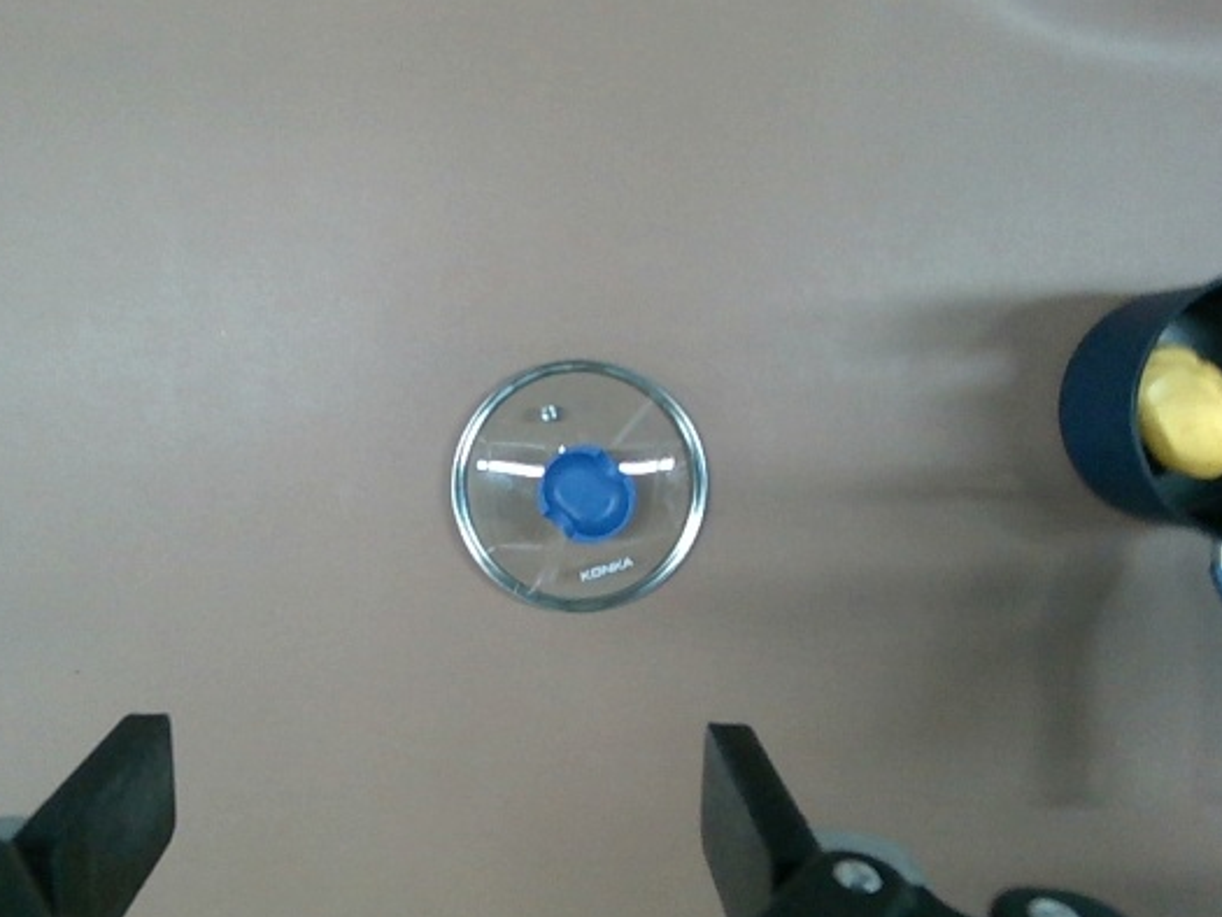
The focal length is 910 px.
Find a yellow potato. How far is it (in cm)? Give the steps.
Position in the image: (1183, 410)
Edge pixels: (1185, 347), (1185, 473)
Apparent size = 473 − 347 = 126 px
Actual size ≈ 8.3 cm
Distance = focal length × actual size / apparent size = 910 × 8.3 / 126 = 59.9 cm
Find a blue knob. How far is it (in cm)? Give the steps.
Position in the image: (590, 499)
Edge pixels: (552, 461), (620, 529)
Apparent size = √((620 − 552)² + (529 − 461)²) = 96 px
Actual size ≈ 6.0 cm
Distance = focal length × actual size / apparent size = 910 × 6.0 / 96 = 56.9 cm
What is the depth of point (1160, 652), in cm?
62.4
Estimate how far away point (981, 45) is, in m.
0.612
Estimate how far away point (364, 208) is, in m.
0.621
